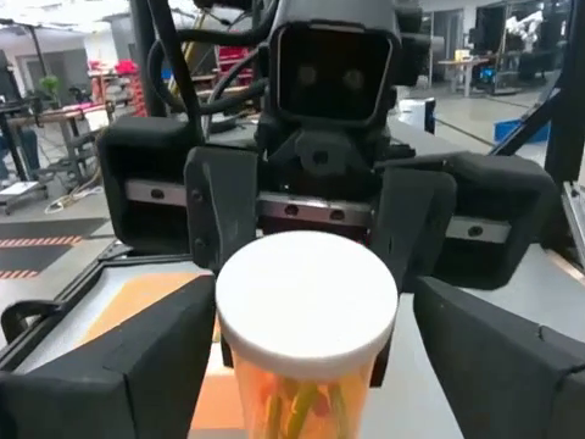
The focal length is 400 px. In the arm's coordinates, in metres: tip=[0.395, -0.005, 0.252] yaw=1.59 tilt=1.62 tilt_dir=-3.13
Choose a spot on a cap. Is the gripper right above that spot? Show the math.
Cap: pixel (306, 288)
Spot straight below the gripper: (317, 292)
Gap right in the image ≈ -0.003 m
Gap up in the image ≈ -0.011 m
Image right, in the arm's axes = (cos(yaw), sin(yaw)) = (cos(1.59), sin(1.59)) = (-0.019, 1.000)
Image up, in the arm's axes = (-sin(yaw), cos(yaw)) = (-1.000, -0.019)
Move = gap right * image right + gap up * image up = -0.003 * (-0.019, 1.000) + (-0.011) * (-1.000, -0.019) = (0.011, -0.003) m
Goal = tip + move = (0.395, -0.005) + (0.011, -0.003) = (0.406, -0.008) m
Length of the move = sqrt(0.011^2 + (-0.003)^2) = 0.011 m
Lined up (within 0.02 m)? 0.011 < 0.02, so yes
